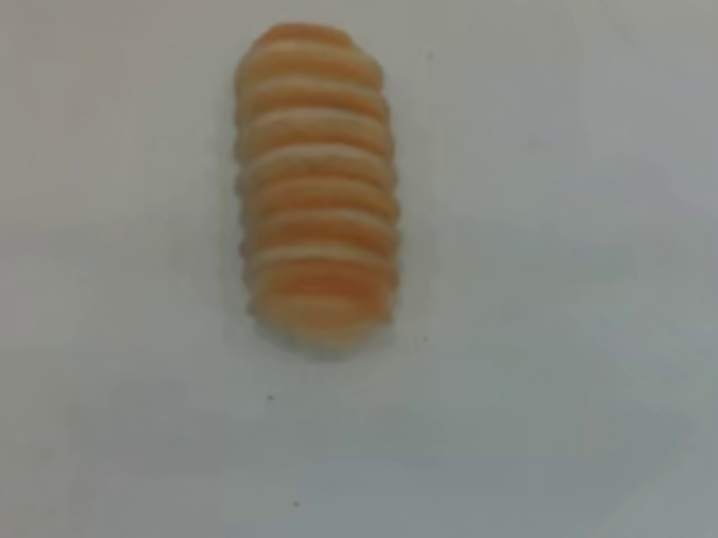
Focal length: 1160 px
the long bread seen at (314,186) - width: 63 millimeters
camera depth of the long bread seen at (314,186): 447 millimeters
